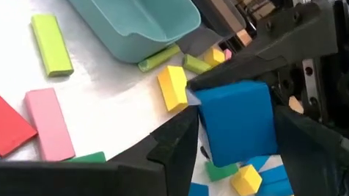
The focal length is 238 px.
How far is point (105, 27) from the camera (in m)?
0.299
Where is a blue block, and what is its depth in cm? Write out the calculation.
Location: (237, 117)
Opposite edges: (204, 130), (273, 113)
Apparent size = sqrt((273 - 204)^2 + (130 - 113)^2) = 71 px
True size ≈ 3.0 cm
Distance = focal length * true size / apparent size = 238 * 3.0 / 71 = 10.1 cm
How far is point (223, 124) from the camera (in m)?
0.098
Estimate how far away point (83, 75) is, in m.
0.287
